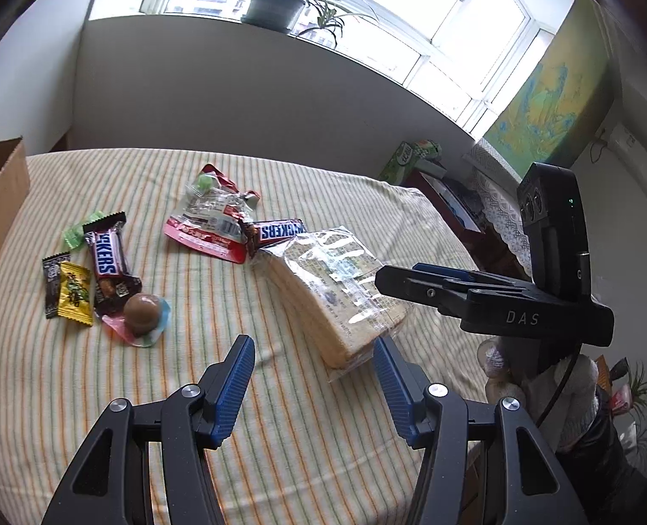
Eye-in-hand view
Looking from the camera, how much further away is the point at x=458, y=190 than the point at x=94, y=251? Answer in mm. About 894 millimeters further away.
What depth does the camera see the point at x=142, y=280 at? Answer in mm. I'd say 157 millimeters.
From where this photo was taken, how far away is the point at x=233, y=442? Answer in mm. Somewhere near 119 millimeters.
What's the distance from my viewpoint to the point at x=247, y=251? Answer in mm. Around 221 millimeters.
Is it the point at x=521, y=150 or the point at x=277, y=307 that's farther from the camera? The more distant is the point at x=521, y=150.
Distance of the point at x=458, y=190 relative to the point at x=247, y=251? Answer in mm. Approximately 1097 millimeters.
